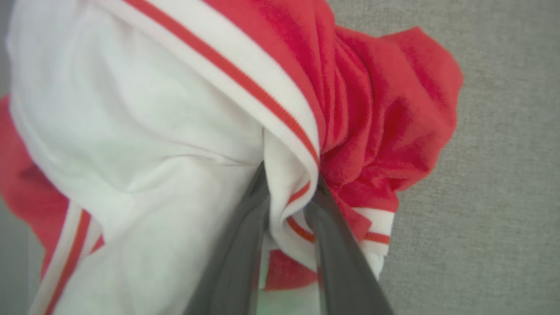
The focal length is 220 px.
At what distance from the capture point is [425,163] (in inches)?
3.33

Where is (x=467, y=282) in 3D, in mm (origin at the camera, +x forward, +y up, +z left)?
(93, -61, -87)

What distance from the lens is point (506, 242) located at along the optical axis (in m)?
0.09

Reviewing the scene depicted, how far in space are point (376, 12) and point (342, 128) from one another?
57 millimetres

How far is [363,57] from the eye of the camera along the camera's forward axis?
0.08m

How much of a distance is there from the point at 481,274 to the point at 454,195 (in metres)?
0.04

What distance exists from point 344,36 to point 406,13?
0.109 feet

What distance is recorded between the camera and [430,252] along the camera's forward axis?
0.09 metres

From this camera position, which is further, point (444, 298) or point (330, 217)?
point (444, 298)

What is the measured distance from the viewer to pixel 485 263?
9.2cm

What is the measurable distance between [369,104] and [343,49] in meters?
0.02

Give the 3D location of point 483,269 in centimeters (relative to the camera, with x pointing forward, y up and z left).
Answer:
(9.3, -5.5, -9.4)

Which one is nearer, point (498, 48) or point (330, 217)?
point (330, 217)

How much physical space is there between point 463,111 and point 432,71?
0.03 m

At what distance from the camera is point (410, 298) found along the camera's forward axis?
0.10 meters

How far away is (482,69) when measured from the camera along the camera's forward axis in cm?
8.9

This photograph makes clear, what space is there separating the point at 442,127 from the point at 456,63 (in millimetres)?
34

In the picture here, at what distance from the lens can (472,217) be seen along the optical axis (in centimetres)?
9.2

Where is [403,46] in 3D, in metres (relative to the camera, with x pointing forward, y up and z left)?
(0.085, 0.043, -0.050)

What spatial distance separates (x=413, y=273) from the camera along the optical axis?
3.72 inches

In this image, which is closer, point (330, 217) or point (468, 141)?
point (330, 217)
